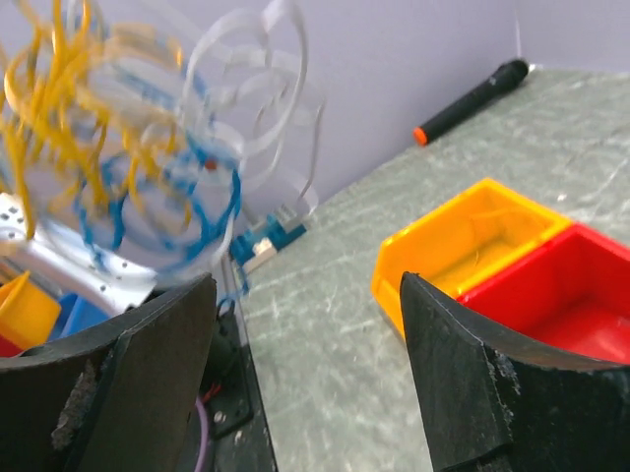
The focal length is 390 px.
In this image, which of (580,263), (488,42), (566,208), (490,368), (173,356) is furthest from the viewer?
(488,42)

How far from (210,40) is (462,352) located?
2.094 ft

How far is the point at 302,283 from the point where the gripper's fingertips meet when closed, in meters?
0.432

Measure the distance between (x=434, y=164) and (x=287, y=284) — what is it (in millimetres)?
317

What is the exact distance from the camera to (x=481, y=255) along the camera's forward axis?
453mm

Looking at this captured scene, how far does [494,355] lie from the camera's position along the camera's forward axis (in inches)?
2.89

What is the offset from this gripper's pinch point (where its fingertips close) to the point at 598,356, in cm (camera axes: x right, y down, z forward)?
(23.2, 8.2, 16.6)

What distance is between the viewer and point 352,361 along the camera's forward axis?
42.8cm

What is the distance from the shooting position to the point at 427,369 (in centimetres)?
11.3

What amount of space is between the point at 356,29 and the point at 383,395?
23.02 inches

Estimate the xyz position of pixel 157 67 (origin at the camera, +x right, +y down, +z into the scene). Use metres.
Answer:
(-0.250, -0.253, 0.582)

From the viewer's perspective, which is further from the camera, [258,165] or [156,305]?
[258,165]

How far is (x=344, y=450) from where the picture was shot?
1.171ft

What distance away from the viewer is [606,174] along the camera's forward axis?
0.460 m

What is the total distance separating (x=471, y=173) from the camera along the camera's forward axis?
0.589 meters

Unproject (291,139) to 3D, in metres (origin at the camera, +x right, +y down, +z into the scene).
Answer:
(-0.056, -0.172, 0.701)

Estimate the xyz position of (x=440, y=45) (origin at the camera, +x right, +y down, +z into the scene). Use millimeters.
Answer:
(221, -354, 720)

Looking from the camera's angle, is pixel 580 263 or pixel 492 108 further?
pixel 492 108

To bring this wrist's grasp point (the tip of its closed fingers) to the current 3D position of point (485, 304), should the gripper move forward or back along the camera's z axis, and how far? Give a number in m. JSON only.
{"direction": "forward", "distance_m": 0.180}

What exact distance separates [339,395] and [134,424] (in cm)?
34.8

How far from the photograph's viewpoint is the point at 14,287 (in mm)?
544

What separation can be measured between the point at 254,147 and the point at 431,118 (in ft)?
1.084

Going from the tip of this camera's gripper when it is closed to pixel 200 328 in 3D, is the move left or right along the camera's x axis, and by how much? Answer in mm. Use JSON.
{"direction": "left", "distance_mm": 35}

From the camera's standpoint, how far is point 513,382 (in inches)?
2.43

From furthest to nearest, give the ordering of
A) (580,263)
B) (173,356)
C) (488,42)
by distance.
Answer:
(488,42), (580,263), (173,356)

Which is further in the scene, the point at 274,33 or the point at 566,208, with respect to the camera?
the point at 274,33

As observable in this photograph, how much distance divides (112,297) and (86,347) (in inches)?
14.74
